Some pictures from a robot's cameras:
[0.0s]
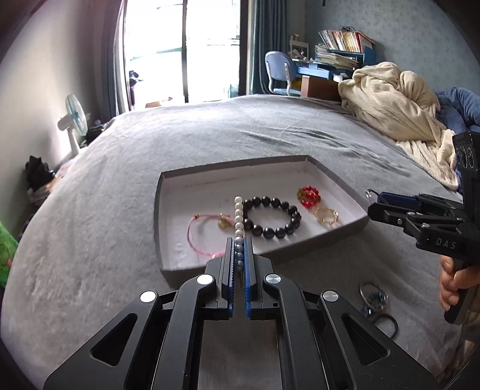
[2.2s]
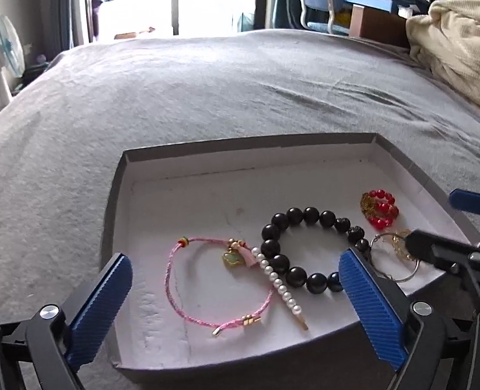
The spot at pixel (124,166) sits 22.3 cm from the camera.
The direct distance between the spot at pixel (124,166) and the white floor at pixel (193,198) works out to 6.9 cm.
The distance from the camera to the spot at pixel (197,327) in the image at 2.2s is 14.9 cm.
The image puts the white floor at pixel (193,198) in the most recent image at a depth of 23.9 cm.
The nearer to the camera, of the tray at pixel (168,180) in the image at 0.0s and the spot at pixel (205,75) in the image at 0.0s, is the tray at pixel (168,180) in the image at 0.0s.
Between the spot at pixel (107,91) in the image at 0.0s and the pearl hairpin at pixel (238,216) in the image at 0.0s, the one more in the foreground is the pearl hairpin at pixel (238,216) in the image at 0.0s.
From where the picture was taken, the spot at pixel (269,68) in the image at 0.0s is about 131.3 cm away.
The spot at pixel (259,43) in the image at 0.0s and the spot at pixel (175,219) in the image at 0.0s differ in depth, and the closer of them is the spot at pixel (175,219) in the image at 0.0s.
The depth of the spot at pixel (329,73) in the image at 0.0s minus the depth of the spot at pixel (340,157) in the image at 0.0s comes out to 70.0 cm.
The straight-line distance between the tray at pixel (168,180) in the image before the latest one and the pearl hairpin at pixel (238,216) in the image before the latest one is 19.6 cm.
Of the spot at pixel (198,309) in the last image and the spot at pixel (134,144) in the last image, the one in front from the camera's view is the spot at pixel (198,309) in the last image.
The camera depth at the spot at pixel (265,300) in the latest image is 16.7 cm.
